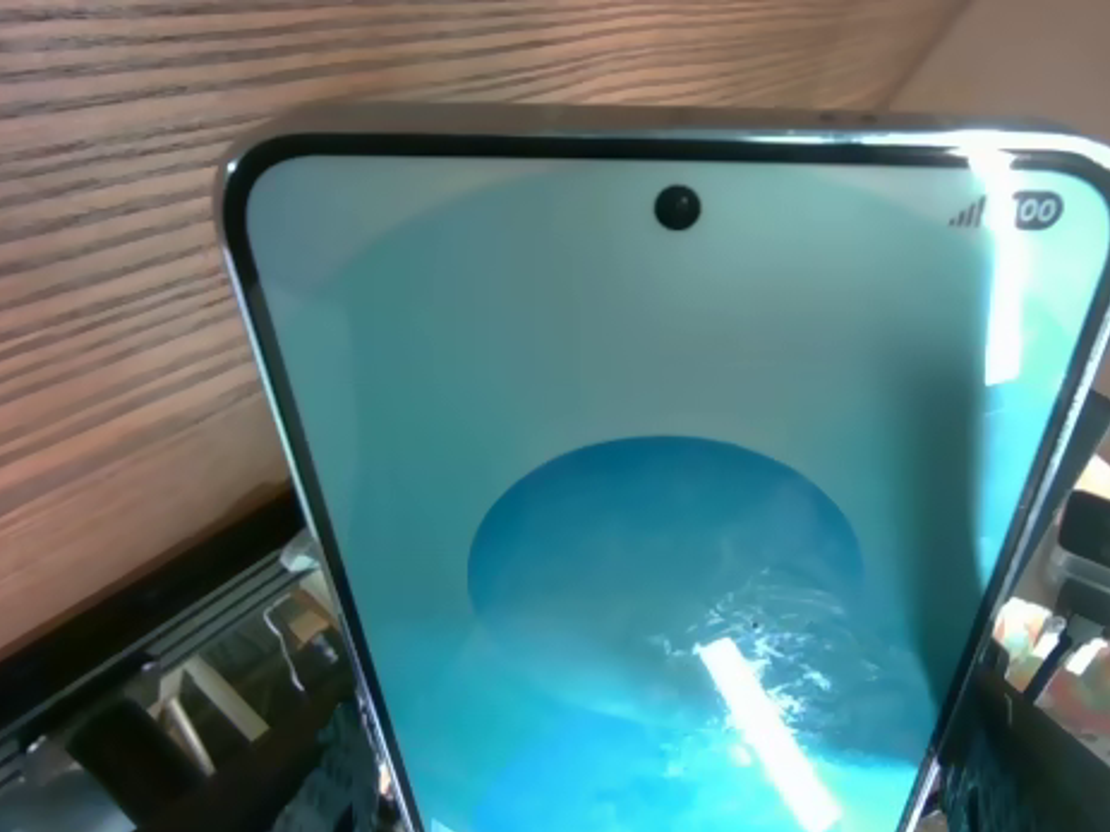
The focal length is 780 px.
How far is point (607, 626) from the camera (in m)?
0.079
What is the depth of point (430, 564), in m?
0.076
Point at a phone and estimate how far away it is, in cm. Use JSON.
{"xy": [677, 348], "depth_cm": 6.4}
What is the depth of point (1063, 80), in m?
0.679
